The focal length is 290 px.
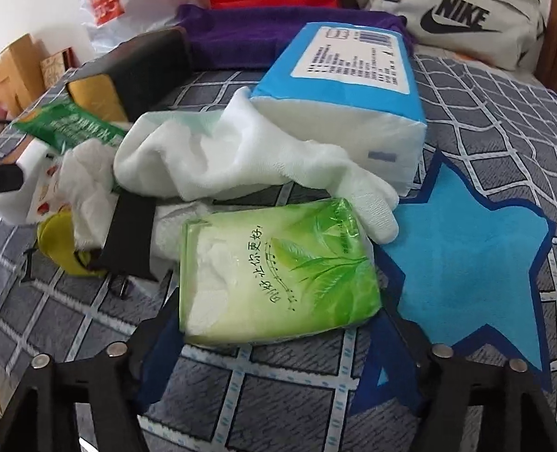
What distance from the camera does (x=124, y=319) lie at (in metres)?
0.122

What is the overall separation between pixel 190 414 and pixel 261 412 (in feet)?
0.095

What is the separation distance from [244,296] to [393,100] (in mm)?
111

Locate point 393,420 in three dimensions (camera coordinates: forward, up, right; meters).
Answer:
(0.084, -0.075, 0.044)

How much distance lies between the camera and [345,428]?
8.6 cm

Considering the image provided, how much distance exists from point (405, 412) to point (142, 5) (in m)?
0.577

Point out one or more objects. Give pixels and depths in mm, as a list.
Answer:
- white glove (237,162): 115 mm
- Nike pouch (450,5): 271 mm
- green tissue pack (274,268): 105 mm
- blue tissue pack (347,88): 126 mm

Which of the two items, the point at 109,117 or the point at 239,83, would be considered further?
the point at 239,83

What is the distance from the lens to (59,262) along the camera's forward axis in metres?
0.132

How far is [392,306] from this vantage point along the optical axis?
0.320 feet

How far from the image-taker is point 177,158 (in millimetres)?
119

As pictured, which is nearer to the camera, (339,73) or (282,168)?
(282,168)

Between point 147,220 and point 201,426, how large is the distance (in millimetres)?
97

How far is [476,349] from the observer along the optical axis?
93 mm

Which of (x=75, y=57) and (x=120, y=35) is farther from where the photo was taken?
(x=75, y=57)

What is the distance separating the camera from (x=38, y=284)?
0.433 feet

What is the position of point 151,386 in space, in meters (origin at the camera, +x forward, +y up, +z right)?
(0.067, -0.047, -0.037)

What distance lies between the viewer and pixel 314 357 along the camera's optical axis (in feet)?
0.352
